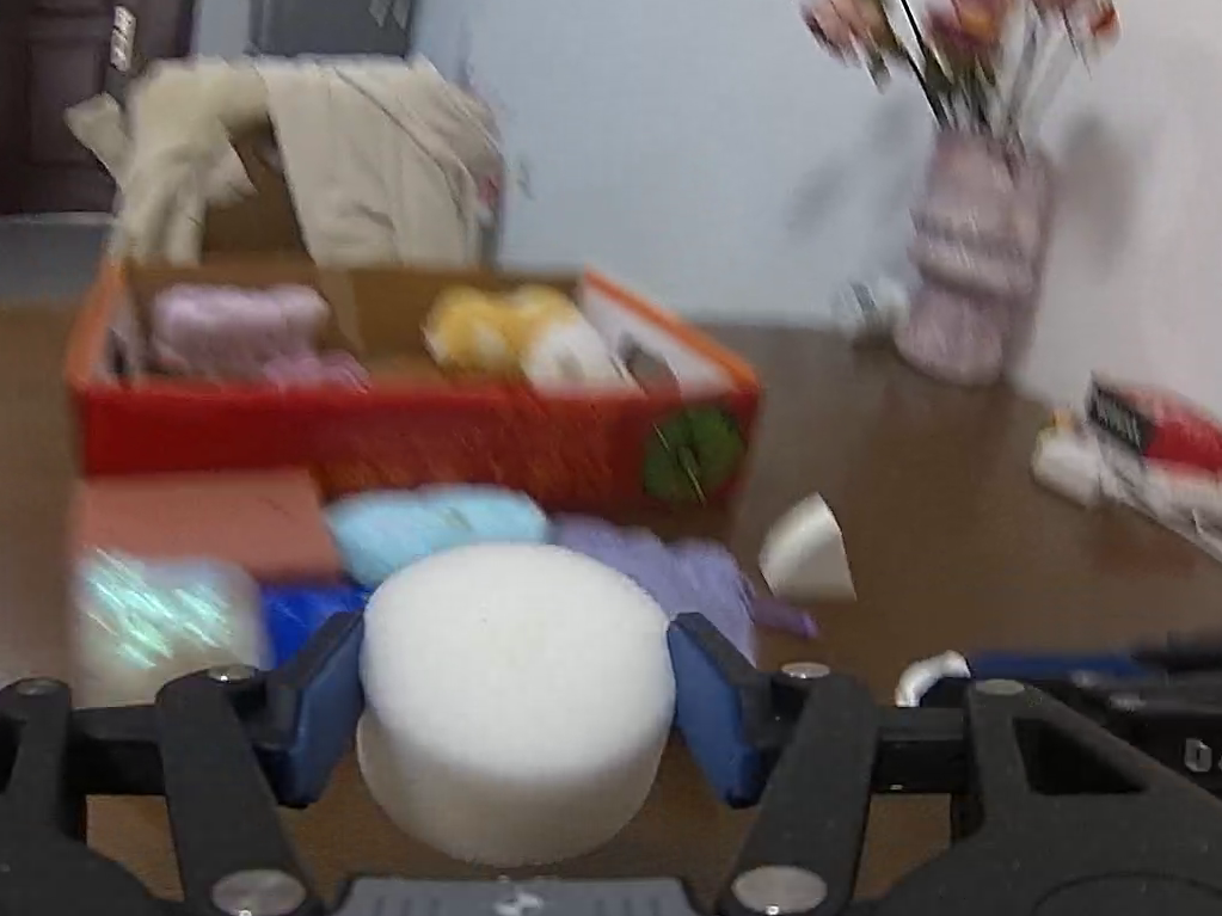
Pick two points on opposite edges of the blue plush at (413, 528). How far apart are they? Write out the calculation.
Real span ≈ 8.1 cm
Opposite edges: (339, 547), (528, 499)
Span in pixels = √((528 − 339)² + (547 − 499)²) = 195 px
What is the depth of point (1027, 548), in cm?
46.5
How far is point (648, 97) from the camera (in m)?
1.507
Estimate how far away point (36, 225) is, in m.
4.085
